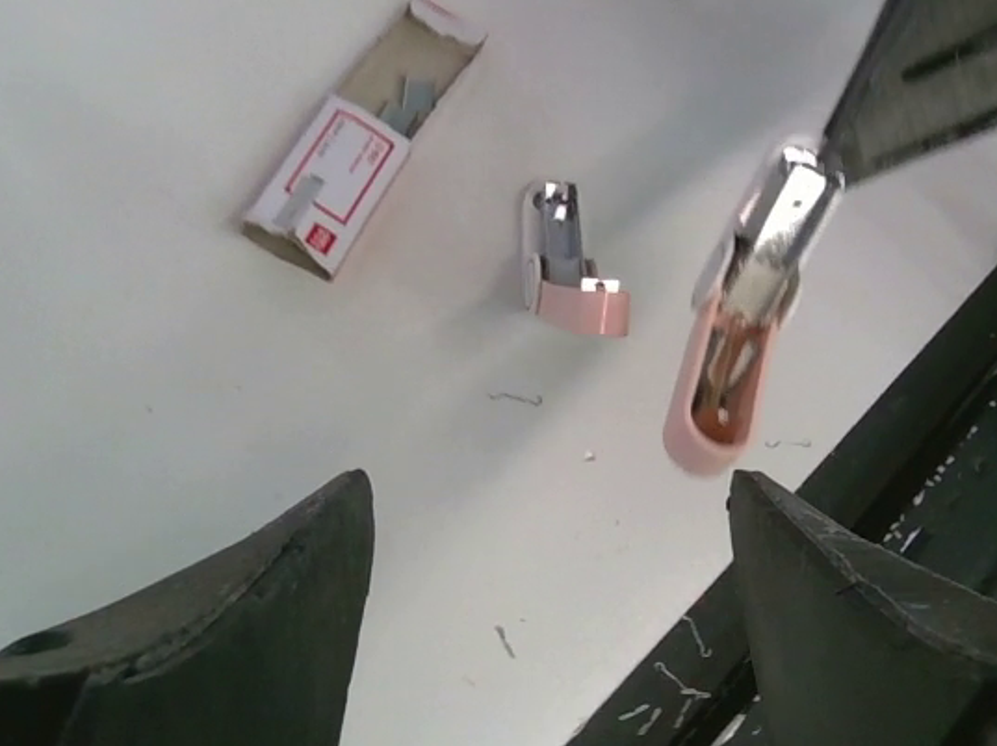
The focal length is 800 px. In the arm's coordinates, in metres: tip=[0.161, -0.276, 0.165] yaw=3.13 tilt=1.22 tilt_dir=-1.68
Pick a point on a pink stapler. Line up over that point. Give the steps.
Pink stapler: pixel (745, 295)
Spot straight below the gripper: (445, 581)
Offset right in the image ≈ 0.073 m
Offset up in the image ≈ 0.076 m
Image right, in the arm's axes = (cos(yaw), sin(yaw)) = (cos(3.13), sin(3.13)) = (-1.000, 0.012)
Image up, in the arm's axes = (-sin(yaw), cos(yaw)) = (-0.012, -1.000)
Move = offset right · image right + offset up · image up = 0.073 · (-1.000, 0.012) + 0.076 · (-0.012, -1.000) = (-0.074, -0.075) m
Target = tip + move = (0.161, -0.276) + (-0.074, -0.075) = (0.087, -0.351) m
Distance to move = √((-0.074)² + (-0.075)²) = 0.105 m
Lined up already (within 0.02 m)? 0.105 ≥ 0.02, so no
